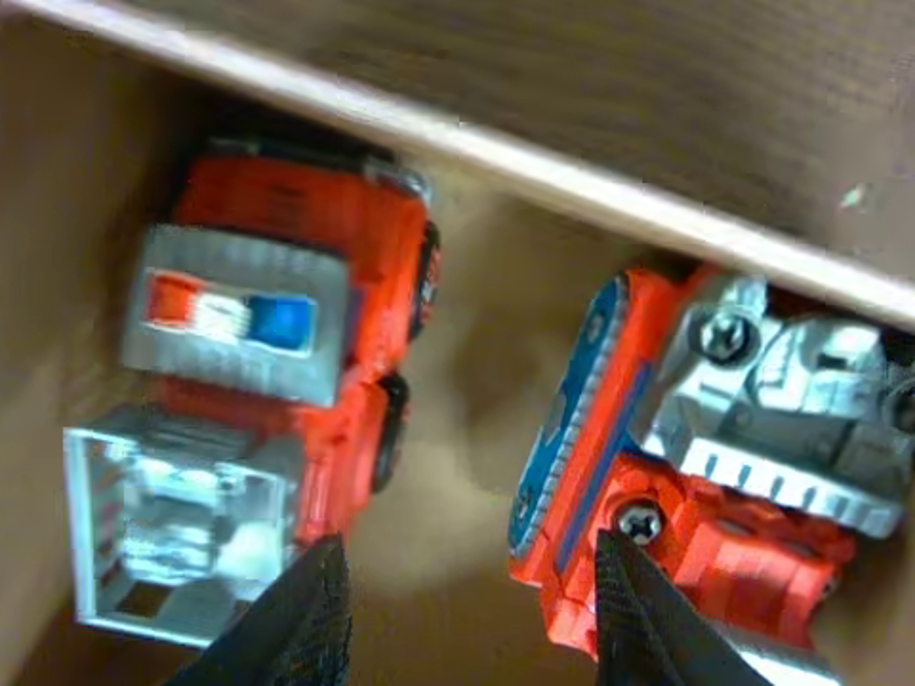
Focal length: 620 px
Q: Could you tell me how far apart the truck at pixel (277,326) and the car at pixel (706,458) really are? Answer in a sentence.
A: Measured point to point, the truck and the car are 8.4 cm apart.
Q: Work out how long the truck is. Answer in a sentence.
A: The span of the truck along its longest direction is 10.4 cm.
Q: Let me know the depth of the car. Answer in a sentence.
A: In camera coordinates, the car has a depth of 11.8 cm.
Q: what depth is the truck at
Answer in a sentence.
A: From where the picture was taken, the truck is about 11.0 cm away.
